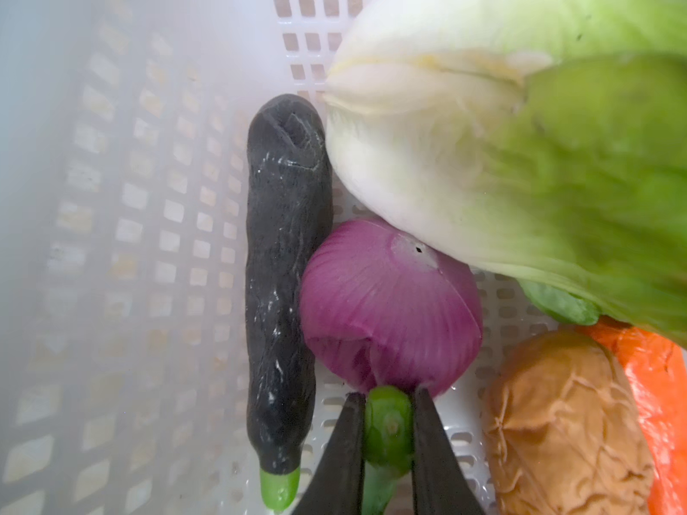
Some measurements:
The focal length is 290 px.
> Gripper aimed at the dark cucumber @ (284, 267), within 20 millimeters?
No
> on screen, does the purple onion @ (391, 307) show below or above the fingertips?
Above
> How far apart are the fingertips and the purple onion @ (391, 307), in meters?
0.032 meters
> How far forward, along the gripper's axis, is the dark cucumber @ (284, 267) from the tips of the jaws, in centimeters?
4.0 centimeters
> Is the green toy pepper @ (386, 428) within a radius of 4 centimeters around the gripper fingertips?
Yes
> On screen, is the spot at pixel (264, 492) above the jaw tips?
No
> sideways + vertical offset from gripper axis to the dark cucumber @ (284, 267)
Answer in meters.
0.039 meters left and 0.028 meters up
